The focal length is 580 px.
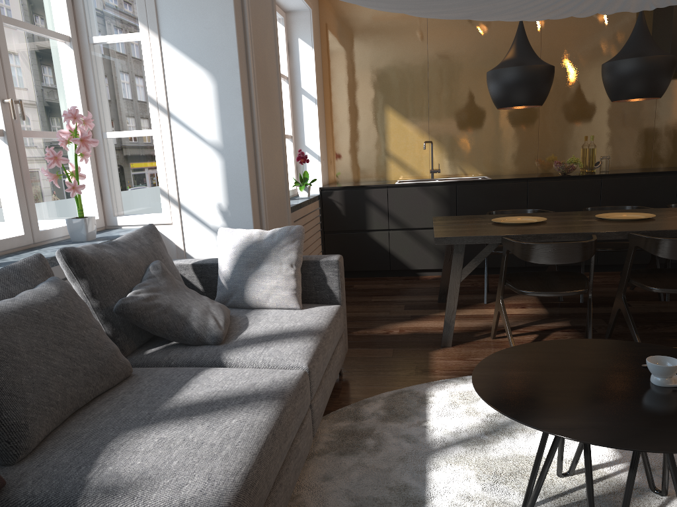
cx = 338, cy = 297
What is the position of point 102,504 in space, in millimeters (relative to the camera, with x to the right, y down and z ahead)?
(-557, 489, 1378)

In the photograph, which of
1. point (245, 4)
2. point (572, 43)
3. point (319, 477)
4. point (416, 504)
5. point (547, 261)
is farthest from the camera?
point (572, 43)

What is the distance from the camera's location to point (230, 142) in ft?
11.2

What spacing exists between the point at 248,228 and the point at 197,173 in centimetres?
44

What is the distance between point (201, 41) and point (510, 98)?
1865 mm

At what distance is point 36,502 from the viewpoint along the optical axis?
1403 millimetres

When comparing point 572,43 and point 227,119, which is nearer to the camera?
point 227,119

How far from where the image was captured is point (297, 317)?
2.82 meters

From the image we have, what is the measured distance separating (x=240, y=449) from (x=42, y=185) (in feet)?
154

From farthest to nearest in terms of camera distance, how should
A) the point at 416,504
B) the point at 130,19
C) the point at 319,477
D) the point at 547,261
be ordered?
1. the point at 130,19
2. the point at 547,261
3. the point at 319,477
4. the point at 416,504

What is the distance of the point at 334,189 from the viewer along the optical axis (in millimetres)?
5534

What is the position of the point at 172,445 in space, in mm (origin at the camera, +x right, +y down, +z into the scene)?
(-453, 405, 1600)

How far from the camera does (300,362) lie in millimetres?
2270

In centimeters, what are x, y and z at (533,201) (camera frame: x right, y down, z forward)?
(177, -87, 528)

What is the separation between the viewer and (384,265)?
5.62m

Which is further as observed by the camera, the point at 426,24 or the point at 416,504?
the point at 426,24

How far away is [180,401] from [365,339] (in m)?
2.05

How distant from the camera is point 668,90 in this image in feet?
18.2

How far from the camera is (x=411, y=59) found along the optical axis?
19.0 feet

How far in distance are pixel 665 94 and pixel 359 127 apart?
292cm

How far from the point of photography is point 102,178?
3.56 meters

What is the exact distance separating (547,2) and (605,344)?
1.32 metres

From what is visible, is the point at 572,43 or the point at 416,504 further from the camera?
the point at 572,43
